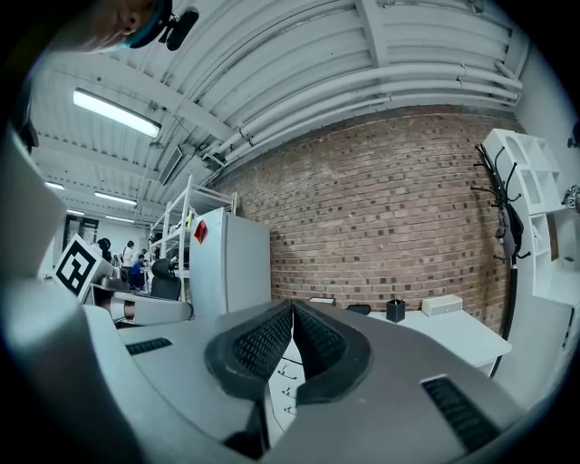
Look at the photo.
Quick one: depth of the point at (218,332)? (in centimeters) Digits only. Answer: 5.8
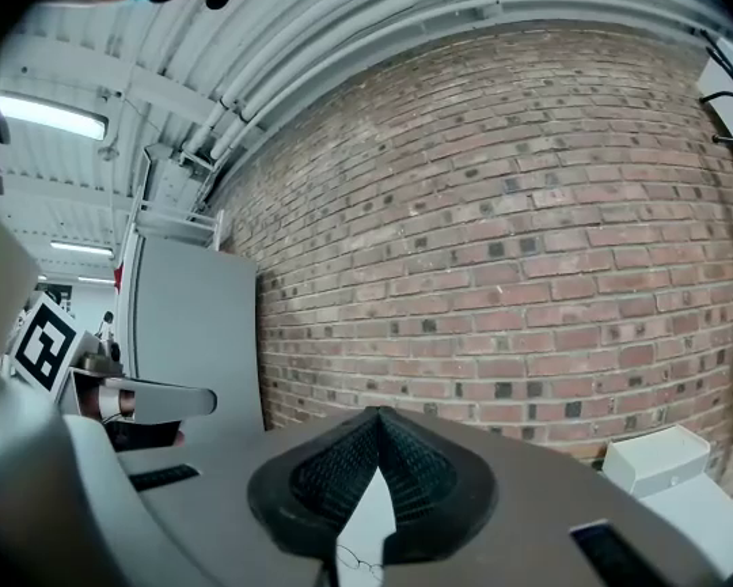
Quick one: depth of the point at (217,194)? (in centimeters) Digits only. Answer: 168.4
